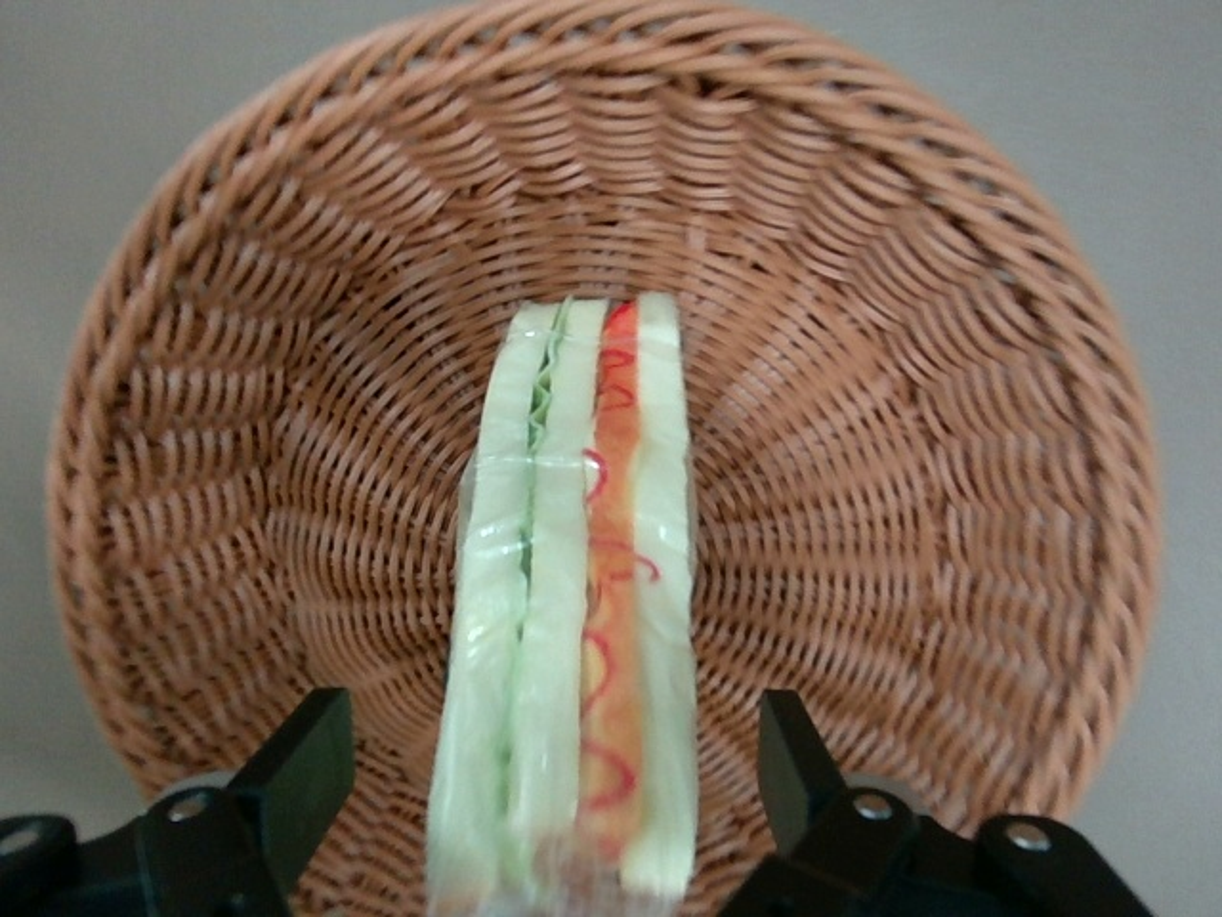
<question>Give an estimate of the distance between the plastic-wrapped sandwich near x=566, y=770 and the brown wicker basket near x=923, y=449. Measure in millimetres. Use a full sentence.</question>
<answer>The Euclidean distance from the plastic-wrapped sandwich near x=566, y=770 to the brown wicker basket near x=923, y=449 measures 150 millimeters.</answer>
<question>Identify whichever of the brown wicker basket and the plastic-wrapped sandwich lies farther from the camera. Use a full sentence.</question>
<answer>Depth comparison of the brown wicker basket and the plastic-wrapped sandwich: the farther is the brown wicker basket.</answer>
